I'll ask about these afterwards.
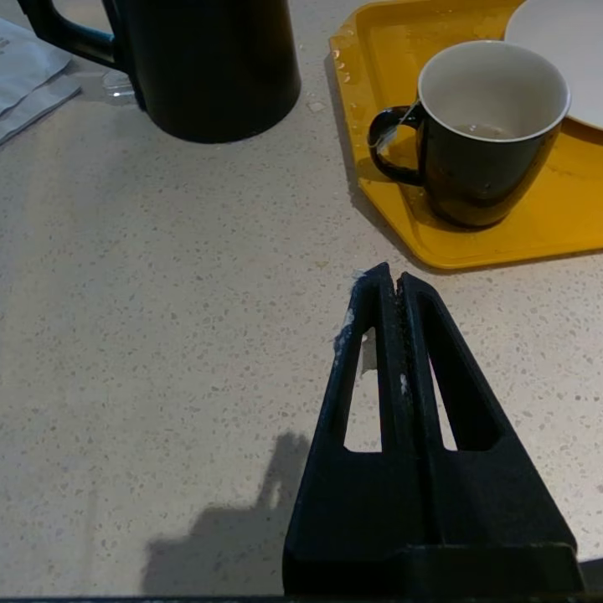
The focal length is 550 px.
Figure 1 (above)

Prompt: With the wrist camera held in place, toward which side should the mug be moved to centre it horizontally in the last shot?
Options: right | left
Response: left

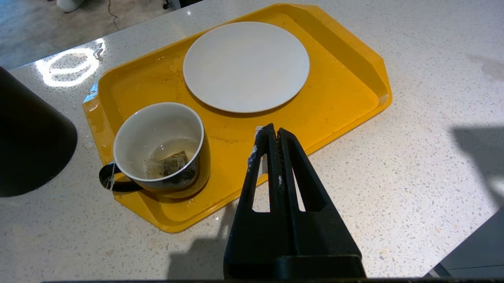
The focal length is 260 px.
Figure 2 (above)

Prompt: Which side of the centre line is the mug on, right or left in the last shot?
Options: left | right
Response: left

